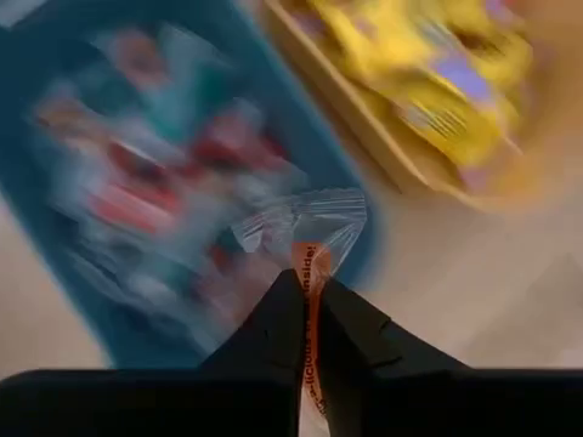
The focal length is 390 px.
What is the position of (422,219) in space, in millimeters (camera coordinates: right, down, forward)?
(83, 0, 254)

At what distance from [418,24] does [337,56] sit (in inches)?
1.88

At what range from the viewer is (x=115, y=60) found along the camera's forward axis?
0.224 m

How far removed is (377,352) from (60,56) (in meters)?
0.233

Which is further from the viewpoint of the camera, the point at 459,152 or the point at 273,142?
the point at 459,152

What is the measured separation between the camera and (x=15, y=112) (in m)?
0.209

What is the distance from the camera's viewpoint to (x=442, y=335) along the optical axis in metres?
0.250

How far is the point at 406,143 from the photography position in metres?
0.245

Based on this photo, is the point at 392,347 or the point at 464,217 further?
the point at 464,217

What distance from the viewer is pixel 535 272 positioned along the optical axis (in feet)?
0.851

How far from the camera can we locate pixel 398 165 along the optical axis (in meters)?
0.216

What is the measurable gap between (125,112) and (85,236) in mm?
80

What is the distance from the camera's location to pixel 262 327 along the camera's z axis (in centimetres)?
7.2

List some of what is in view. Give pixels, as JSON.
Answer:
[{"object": "clear-wrapped sweet", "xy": [301, 231]}]

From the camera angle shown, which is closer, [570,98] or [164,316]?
[164,316]

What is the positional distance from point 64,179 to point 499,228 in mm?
261

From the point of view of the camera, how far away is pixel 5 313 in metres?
0.223

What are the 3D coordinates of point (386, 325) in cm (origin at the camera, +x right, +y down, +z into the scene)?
(1.8, 2.0, 7.4)
